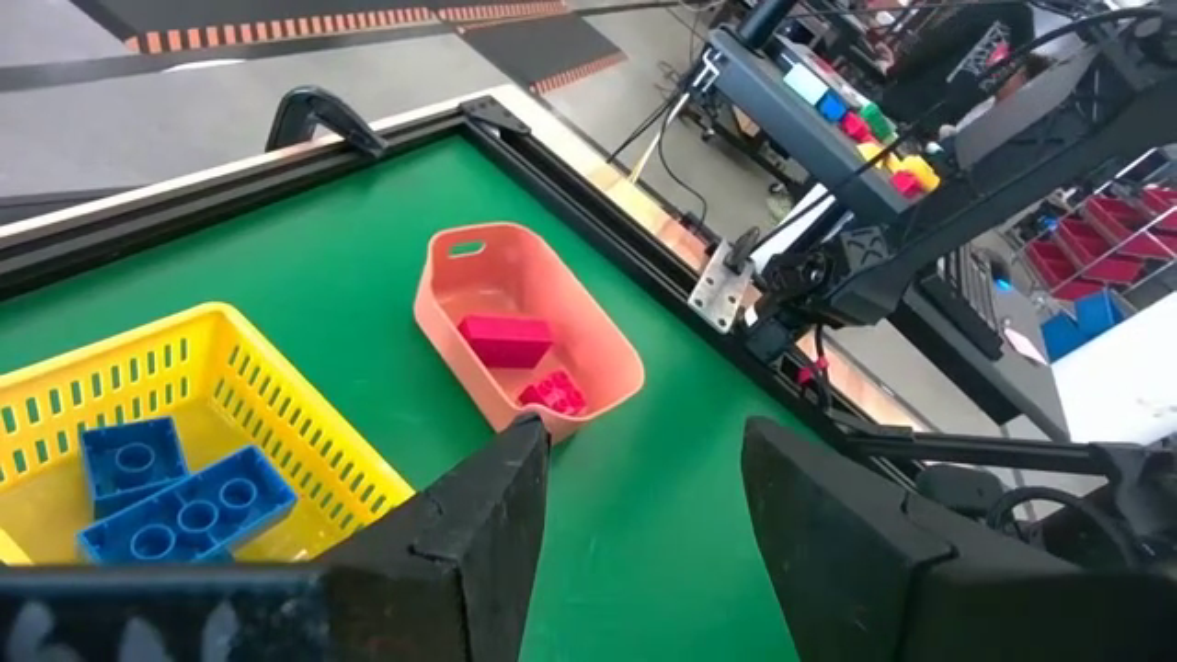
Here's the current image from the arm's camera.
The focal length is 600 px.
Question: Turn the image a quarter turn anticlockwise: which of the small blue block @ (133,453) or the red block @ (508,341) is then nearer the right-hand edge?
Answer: the small blue block

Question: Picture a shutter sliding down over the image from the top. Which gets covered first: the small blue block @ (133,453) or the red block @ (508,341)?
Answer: the red block

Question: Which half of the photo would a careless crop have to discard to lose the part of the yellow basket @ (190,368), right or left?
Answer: left

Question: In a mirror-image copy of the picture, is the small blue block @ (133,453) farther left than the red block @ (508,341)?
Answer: no

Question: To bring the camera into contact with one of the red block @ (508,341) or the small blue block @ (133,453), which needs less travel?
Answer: the small blue block

